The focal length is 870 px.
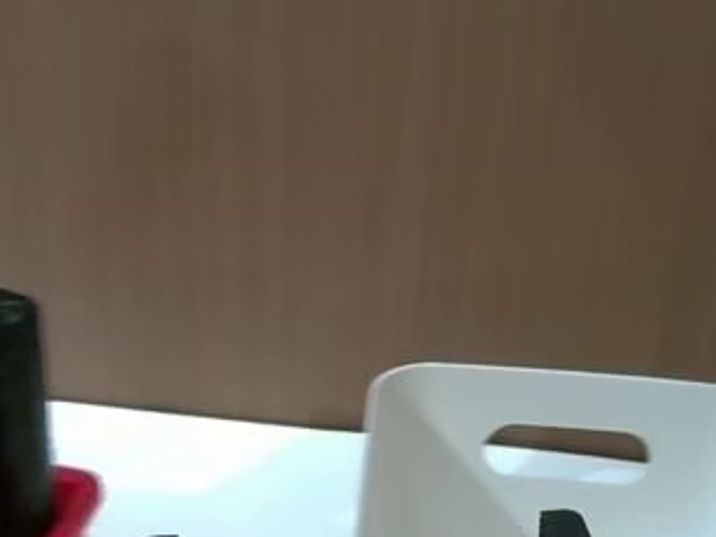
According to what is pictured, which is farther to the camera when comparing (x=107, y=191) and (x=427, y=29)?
(x=107, y=191)

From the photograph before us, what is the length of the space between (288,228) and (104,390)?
0.576 ft

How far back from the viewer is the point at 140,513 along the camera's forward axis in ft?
1.578

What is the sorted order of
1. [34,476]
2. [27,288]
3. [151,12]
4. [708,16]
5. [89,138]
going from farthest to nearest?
[27,288]
[89,138]
[151,12]
[708,16]
[34,476]

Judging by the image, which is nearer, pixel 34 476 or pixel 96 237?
pixel 34 476

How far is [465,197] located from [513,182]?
2.8 cm

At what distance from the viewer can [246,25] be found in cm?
46.9

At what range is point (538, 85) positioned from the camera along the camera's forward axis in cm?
46.4

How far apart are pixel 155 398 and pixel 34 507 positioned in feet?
0.729

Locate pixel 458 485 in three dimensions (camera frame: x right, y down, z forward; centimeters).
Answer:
(5.0, 10.7, 43.0)

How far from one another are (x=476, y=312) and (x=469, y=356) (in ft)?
0.101

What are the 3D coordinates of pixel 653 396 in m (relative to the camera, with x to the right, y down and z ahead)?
(0.137, 0.060, 0.406)

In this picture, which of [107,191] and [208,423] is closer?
[107,191]

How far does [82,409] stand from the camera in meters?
0.576

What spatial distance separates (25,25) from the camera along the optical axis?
1.582 feet

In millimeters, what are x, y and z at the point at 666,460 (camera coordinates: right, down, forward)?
(147, 92, 416)

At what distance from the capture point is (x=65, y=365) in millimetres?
570

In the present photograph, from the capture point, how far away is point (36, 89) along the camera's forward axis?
496 mm

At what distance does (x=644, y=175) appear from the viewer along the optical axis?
1.567ft

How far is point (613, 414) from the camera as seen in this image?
410mm

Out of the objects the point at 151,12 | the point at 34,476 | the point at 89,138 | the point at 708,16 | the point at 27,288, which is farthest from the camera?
the point at 27,288

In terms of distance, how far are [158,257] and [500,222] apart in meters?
0.207

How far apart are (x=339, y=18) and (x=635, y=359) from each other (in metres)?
0.263
